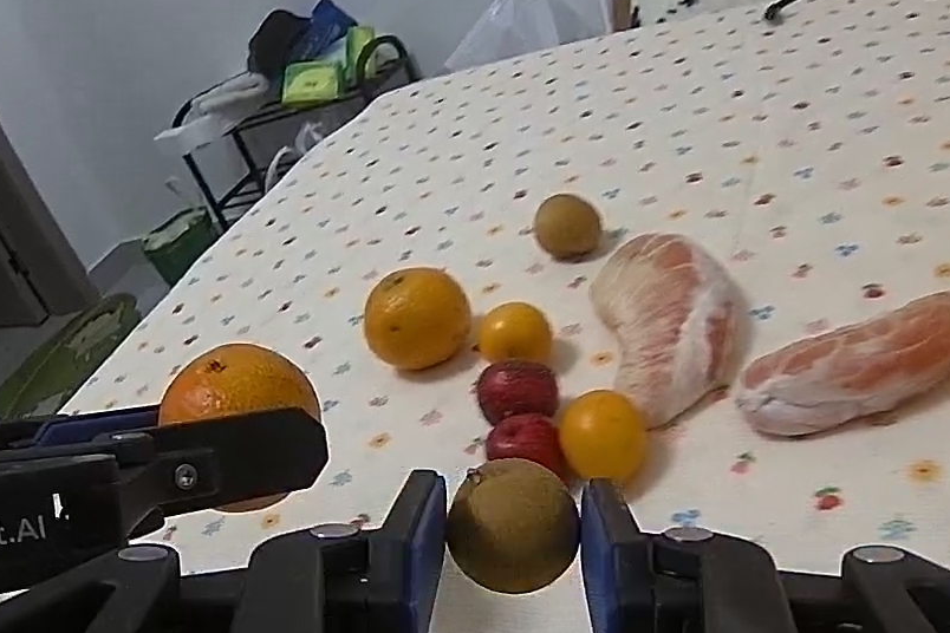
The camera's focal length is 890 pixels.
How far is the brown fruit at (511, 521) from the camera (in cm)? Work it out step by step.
Real span ≈ 2.0 cm
Edge pixels: (511, 458), (511, 593)
Span in pixels = 593 − 458 = 135 px
Depth = focal length × real span ÷ span in pixels = 890 × 2.0 ÷ 135 = 13.2 cm
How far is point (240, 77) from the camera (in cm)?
205.9
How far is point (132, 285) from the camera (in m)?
2.645
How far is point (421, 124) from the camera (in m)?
0.578
